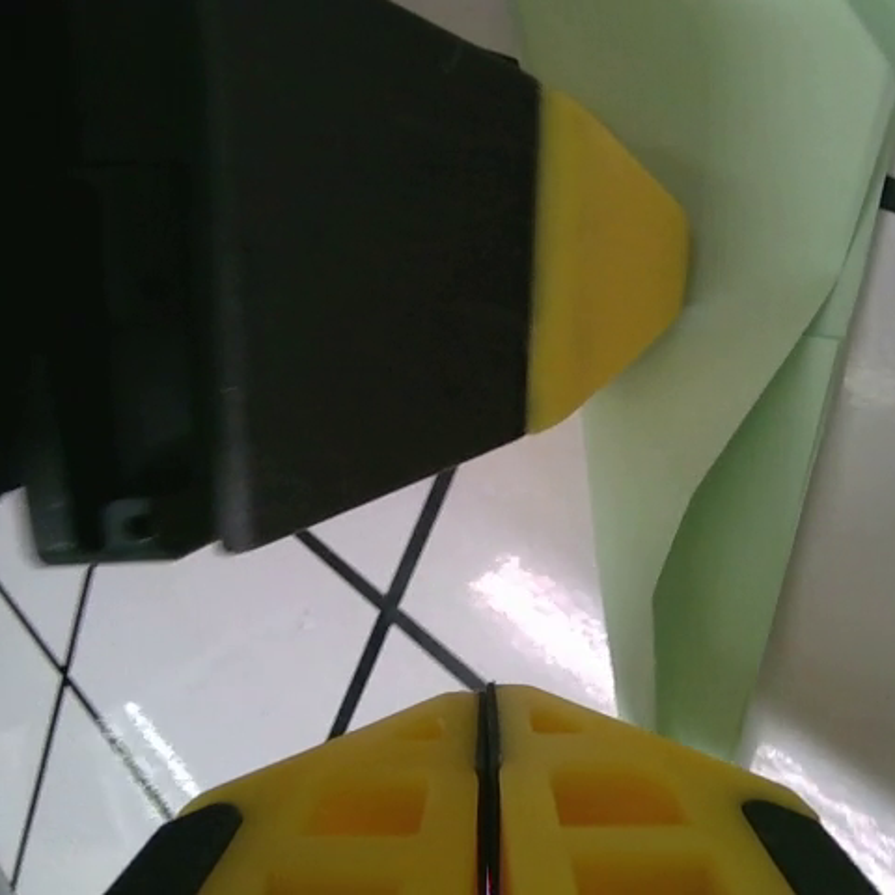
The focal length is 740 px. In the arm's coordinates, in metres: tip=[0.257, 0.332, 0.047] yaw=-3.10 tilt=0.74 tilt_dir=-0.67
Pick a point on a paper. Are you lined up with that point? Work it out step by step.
Paper: at (754, 103)
Where the gripper would land, going straight down: (609, 659)
Gap right in the picture ≈ 0.026 m
Gap up in the picture ≈ 0.083 m
Picture right, in the arm's axes = (cos(yaw), sin(yaw)) = (cos(-3.10), sin(-3.10)) = (-0.999, -0.042)
Picture up, in the arm's axes = (-sin(yaw), cos(yaw)) = (0.042, -0.999)
Move = gap right · picture right + gap up · picture up = 0.026 · (-0.999, -0.042) + 0.083 · (0.042, -0.999) = (-0.022, -0.084) m
New position = tip + move = (0.257, 0.332) + (-0.022, -0.084) = (0.235, 0.248) m
Distance to move = √((-0.022)² + (-0.084)²) = 0.087 m
Lined up (within 0.02 m)? 0.087 ≥ 0.02, so no
